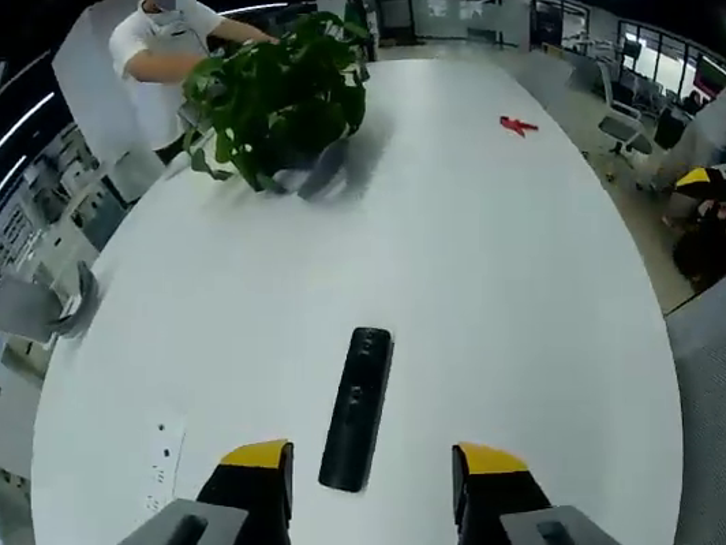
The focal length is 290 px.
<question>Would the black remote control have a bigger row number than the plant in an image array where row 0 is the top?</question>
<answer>Yes.</answer>
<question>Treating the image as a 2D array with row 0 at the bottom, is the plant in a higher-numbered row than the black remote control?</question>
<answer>Yes.</answer>
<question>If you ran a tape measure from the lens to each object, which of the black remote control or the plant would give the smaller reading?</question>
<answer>The black remote control.</answer>
